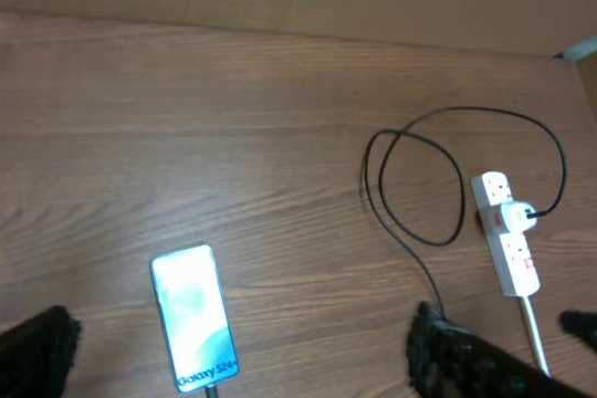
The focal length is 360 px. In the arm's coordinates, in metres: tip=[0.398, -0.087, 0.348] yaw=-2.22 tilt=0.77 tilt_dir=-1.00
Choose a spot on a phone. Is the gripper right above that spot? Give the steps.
Phone: at (185, 274)
Where the gripper would land: (148, 301)
Gap right in the picture ≈ 0.040 m
Gap up in the picture ≈ 0.032 m
Picture right, in the arm's axes = (cos(yaw), sin(yaw)) = (cos(-2.22), sin(-2.22)) = (-0.605, -0.797)
Picture up, in the arm's axes = (-sin(yaw), cos(yaw)) = (0.797, -0.605)
Move = gap right * picture right + gap up * picture up = 0.040 * (-0.605, -0.797) + 0.032 * (0.797, -0.605) = (0.001, -0.051) m
New position = tip + move = (0.398, -0.087) + (0.001, -0.051) = (0.399, -0.138) m
Length of the move = sqrt(0.001^2 + (-0.051)^2) = 0.051 m
Lined up (within 0.02 m)? 0.051 >= 0.02, so no
